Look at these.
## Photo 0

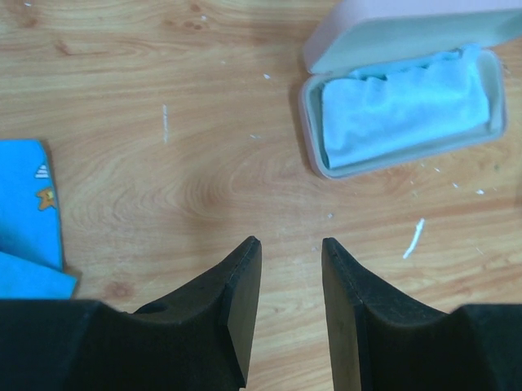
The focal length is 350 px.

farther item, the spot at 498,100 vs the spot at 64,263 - the spot at 498,100
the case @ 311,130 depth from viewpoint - 227 mm
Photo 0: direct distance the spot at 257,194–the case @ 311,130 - 54 mm
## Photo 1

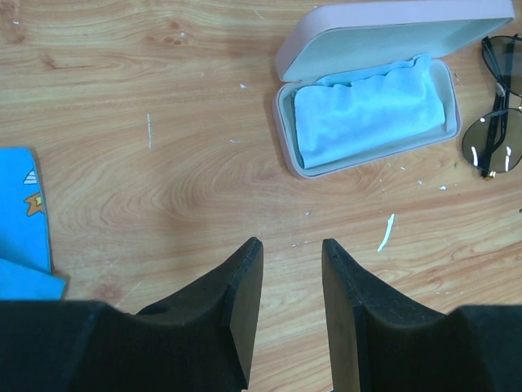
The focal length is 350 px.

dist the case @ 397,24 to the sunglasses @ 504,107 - 211 mm
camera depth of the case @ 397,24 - 190 mm
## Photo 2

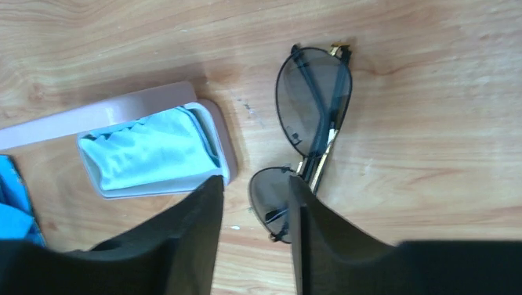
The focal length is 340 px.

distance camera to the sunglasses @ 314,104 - 214 mm
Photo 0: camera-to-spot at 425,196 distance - 260 mm
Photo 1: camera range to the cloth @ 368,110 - 270 mm
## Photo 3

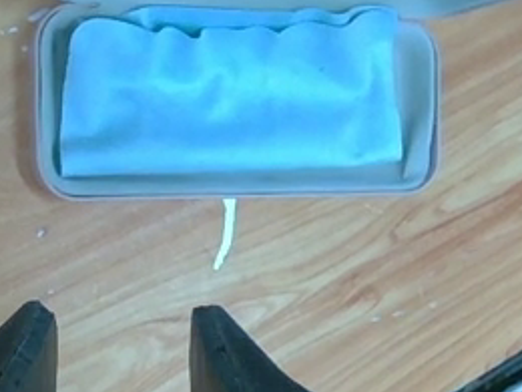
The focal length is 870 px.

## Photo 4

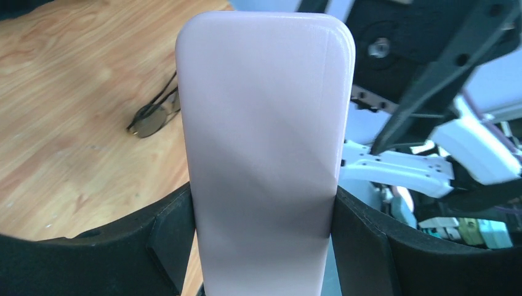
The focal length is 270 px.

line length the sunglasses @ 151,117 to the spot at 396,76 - 335 mm
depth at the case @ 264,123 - 107 mm
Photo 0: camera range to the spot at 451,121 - 250 mm
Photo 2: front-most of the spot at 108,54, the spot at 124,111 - the spot at 124,111
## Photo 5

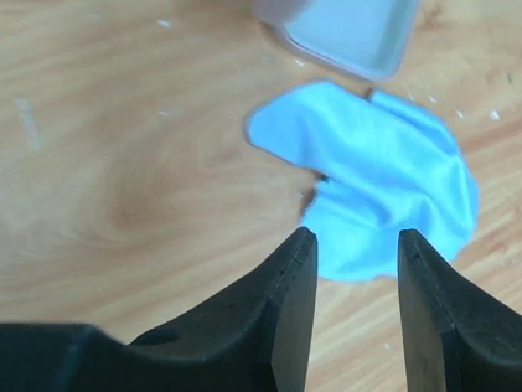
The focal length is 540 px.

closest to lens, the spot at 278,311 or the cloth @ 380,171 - the spot at 278,311
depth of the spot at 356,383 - 296 mm
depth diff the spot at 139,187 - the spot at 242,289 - 151 mm
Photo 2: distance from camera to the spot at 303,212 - 101 mm
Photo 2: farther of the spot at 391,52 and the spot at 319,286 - the spot at 391,52
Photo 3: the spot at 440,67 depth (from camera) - 380 mm
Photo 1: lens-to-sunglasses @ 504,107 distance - 324 mm
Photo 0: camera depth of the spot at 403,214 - 256 mm
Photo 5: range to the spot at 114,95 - 245 mm
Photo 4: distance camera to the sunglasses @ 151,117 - 398 mm
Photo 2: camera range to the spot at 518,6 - 153 mm
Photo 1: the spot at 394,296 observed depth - 83 mm
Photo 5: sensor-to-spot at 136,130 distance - 249 mm
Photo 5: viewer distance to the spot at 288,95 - 266 mm
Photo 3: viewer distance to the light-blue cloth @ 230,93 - 329 mm
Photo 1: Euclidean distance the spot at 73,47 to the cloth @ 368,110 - 204 mm
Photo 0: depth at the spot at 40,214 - 204 mm
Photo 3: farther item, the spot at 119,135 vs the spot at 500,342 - the spot at 500,342
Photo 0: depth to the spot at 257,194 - 233 mm
